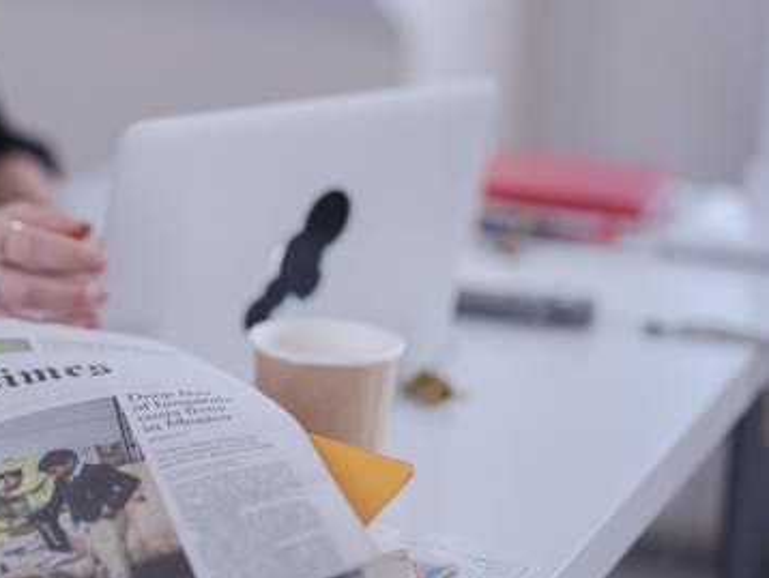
I need to know: is the silver laptop nearer the camera than the folded newspaper near x=89, y=495 is? Return a boolean. -> false
Looking at this photo, would you say the spot at x=82, y=460 is nearer to the camera than the red notebook near x=576, y=183? Return a boolean. -> true
Give me the depth of the spot at x=364, y=149. -> ~1.27 m
Say which is more distant from the camera: the spot at x=632, y=478 or the spot at x=690, y=331. -> the spot at x=690, y=331
Not the pixel distance, the real one: how far is the silver laptop near x=295, y=215 from the folded newspaper near x=89, y=495? -> ~0.33 m
